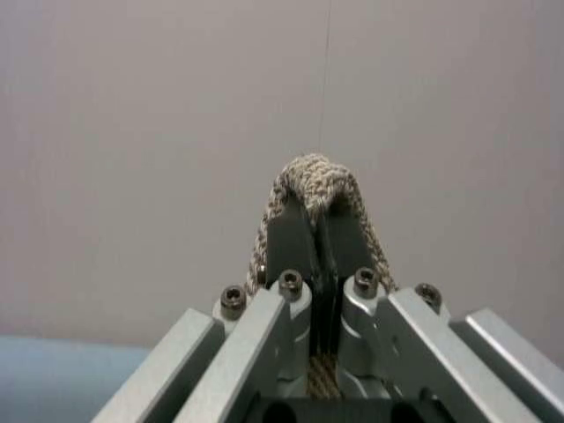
The surface at (92, 311) is less than 30 cm from camera, true?
A) No
B) Yes
A
Depth reading at the surface at (87, 168)?
A) 444.6 cm
B) 118.3 cm
C) 61.0 cm
D) 229.3 cm
C
Is the surface at (520, 163) less than 38 cm from the camera?
A) No
B) Yes
A
Please report the distance between the lens and the surface at (524, 265).
A) 40.7 cm
B) 23.7 cm
C) 69.8 cm
C
The surface at (448, 37) to the surface at (92, 311), how far?
A) 704.8 cm
B) 183.3 cm
C) 359.4 cm
D) 93.5 cm
D
